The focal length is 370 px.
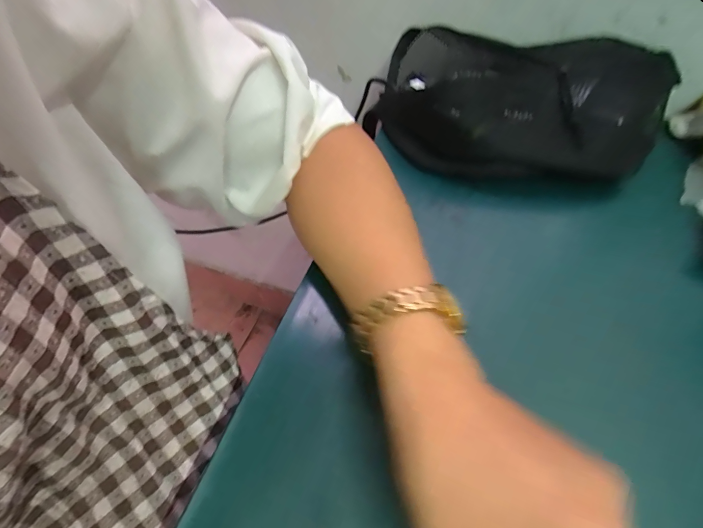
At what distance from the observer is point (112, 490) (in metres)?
0.240

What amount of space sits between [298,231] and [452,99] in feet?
0.579

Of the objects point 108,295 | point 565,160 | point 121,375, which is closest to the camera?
point 108,295

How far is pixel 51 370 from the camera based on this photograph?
0.570 ft

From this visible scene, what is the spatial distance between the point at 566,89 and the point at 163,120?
31.0 centimetres

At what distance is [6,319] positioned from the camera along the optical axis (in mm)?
150

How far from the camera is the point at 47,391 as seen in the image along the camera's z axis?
0.585ft

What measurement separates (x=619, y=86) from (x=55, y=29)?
36.7 centimetres

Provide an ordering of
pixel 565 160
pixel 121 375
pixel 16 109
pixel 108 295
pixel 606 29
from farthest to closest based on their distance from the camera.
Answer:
pixel 606 29
pixel 565 160
pixel 121 375
pixel 108 295
pixel 16 109

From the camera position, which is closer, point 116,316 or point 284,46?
point 116,316

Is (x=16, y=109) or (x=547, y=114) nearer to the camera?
(x=16, y=109)

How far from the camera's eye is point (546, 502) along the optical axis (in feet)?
0.425

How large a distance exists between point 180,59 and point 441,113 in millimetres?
214

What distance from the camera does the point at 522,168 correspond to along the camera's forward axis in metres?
0.318

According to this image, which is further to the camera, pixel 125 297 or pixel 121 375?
pixel 121 375

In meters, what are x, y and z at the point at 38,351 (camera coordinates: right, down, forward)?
(-0.138, 0.039, 0.165)

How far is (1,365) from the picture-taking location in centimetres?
14.8

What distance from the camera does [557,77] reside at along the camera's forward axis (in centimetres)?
32.2

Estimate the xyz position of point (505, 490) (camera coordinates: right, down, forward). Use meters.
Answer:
(0.056, 0.082, 0.135)

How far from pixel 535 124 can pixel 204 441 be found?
362 millimetres

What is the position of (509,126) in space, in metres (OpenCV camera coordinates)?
(0.136, -0.119, 0.323)

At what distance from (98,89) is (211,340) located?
178mm

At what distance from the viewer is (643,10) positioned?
33.5 cm
